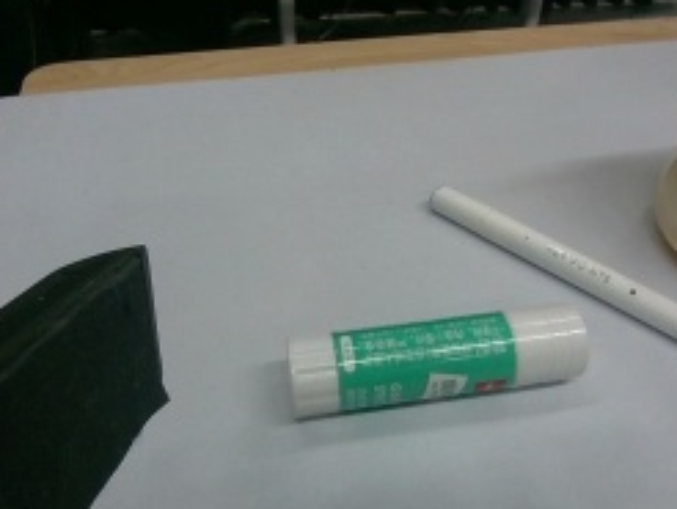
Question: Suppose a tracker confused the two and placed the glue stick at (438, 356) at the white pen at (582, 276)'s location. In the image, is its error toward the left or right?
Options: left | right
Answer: right

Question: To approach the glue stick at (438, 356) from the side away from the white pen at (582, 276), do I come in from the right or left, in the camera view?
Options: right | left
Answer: left

